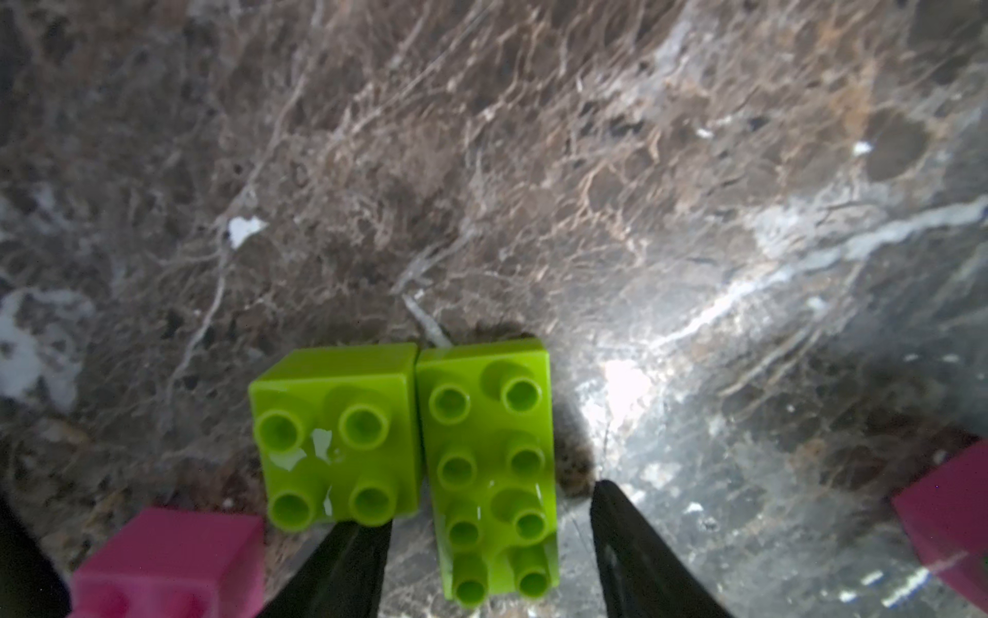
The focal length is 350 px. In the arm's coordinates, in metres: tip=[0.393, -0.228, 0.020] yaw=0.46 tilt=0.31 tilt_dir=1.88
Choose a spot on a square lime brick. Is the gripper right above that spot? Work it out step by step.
Square lime brick: at (337, 445)
Going straight down, the gripper lands at: (486, 496)
Offset right in the picture ≈ -0.031 m
Offset up in the picture ≈ 0.027 m
Picture right, in the arm's axes = (cos(yaw), sin(yaw)) = (cos(0.46), sin(0.46)) = (0.896, 0.444)
Picture up, in the arm's axes = (-sin(yaw), cos(yaw)) = (-0.444, 0.896)
Move = offset right · picture right + offset up · picture up = -0.031 · (0.896, 0.444) + 0.027 · (-0.444, 0.896) = (-0.040, 0.010) m
Target = tip + move = (0.393, -0.228) + (-0.040, 0.010) = (0.353, -0.218) m
Length of the move = √((-0.040)² + 0.010²) = 0.041 m
Lined up (within 0.02 m)? 0.041 ≥ 0.02, so no
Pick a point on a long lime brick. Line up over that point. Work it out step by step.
Long lime brick: at (492, 470)
Going straight down, the gripper lands at: (486, 496)
Offset right in the picture ≈ 0.001 m
Offset up in the picture ≈ 0.014 m
Picture right, in the arm's axes = (cos(yaw), sin(yaw)) = (cos(0.46), sin(0.46)) = (0.896, 0.444)
Picture up, in the arm's axes = (-sin(yaw), cos(yaw)) = (-0.444, 0.896)
Move = offset right · picture right + offset up · picture up = 0.001 · (0.896, 0.444) + 0.014 · (-0.444, 0.896) = (-0.005, 0.013) m
Target = tip + move = (0.393, -0.228) + (-0.005, 0.013) = (0.388, -0.215) m
Length of the move = √((-0.005)² + 0.013²) = 0.014 m
Lined up before moving (within 0.02 m)? 0.014 < 0.02, so yes
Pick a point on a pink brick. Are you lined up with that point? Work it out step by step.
Pink brick: at (170, 562)
Going straight down, the gripper lands at: (486, 496)
Offset right in the picture ≈ -0.075 m
Offset up in the picture ≈ -0.004 m
Picture right, in the arm's axes = (cos(yaw), sin(yaw)) = (cos(0.46), sin(0.46)) = (0.896, 0.444)
Picture up, in the arm's axes = (-sin(yaw), cos(yaw)) = (-0.444, 0.896)
Move = offset right · picture right + offset up · picture up = -0.075 · (0.896, 0.444) + (-0.004) · (-0.444, 0.896) = (-0.065, -0.037) m
Target = tip + move = (0.393, -0.228) + (-0.065, -0.037) = (0.328, -0.265) m
Length of the move = √((-0.065)² + (-0.037)²) = 0.075 m
Lined up (within 0.02 m)? 0.075 ≥ 0.02, so no
